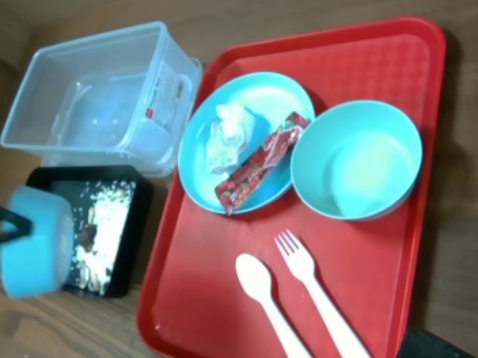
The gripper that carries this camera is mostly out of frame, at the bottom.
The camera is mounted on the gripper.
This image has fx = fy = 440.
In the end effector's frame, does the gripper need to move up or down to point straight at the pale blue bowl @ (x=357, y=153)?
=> Shift down.
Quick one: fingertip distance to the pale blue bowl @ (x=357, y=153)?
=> My estimate: 40.5 cm.
